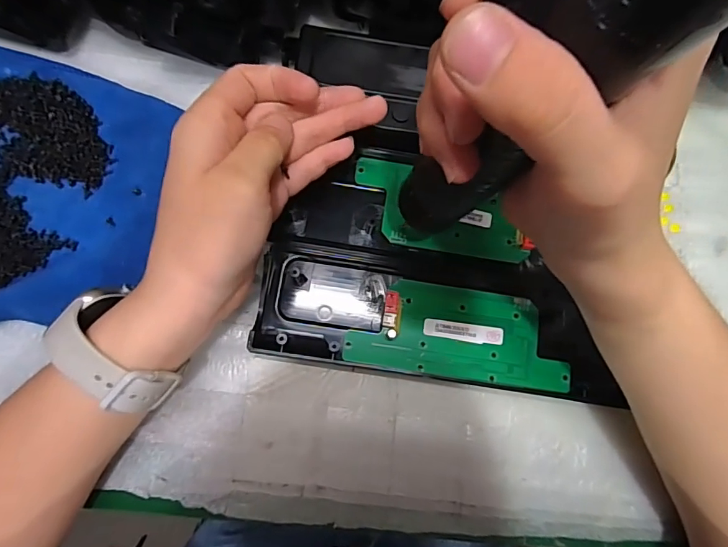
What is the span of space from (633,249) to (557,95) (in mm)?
76

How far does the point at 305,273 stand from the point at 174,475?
141 millimetres

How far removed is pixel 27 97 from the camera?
0.284 meters

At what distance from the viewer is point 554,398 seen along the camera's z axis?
0.282 meters

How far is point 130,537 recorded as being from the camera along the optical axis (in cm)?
95.5

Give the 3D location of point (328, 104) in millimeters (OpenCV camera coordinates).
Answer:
(-19, -90, 241)

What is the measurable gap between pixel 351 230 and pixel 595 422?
0.641 ft

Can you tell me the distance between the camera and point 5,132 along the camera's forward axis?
29.0 centimetres

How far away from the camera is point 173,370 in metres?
0.219

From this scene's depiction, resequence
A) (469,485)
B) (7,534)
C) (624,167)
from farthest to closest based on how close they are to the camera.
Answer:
(469,485) > (7,534) > (624,167)

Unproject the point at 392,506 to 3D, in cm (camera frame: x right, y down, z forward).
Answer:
(1.7, 13.8, 26.8)

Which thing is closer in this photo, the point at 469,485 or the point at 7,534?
the point at 7,534

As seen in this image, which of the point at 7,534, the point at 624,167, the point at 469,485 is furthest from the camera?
the point at 469,485

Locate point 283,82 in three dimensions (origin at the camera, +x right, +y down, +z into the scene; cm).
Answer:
(-3.9, -9.3, 22.1)

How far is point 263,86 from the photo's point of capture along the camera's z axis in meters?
0.222

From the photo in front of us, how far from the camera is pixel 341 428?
273 millimetres

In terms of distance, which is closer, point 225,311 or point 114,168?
point 225,311

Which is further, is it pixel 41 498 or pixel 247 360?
pixel 247 360

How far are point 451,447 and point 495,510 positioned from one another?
0.045 m

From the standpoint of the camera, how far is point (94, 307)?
0.209 meters

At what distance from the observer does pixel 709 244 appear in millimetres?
307

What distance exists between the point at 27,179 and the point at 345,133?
0.208 m

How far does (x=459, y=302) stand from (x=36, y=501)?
0.786 ft
